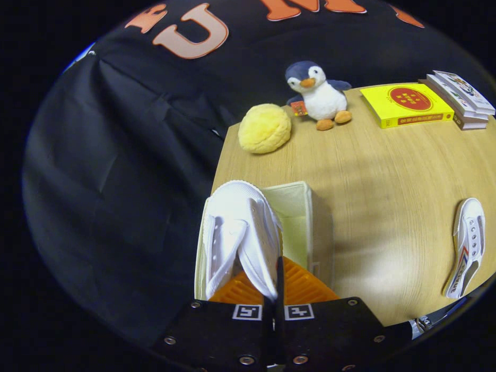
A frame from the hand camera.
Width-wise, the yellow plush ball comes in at 15 cm.
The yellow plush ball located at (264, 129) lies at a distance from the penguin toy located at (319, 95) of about 18 cm.
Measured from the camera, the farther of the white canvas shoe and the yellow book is the yellow book.
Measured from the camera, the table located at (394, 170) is 32 cm away.
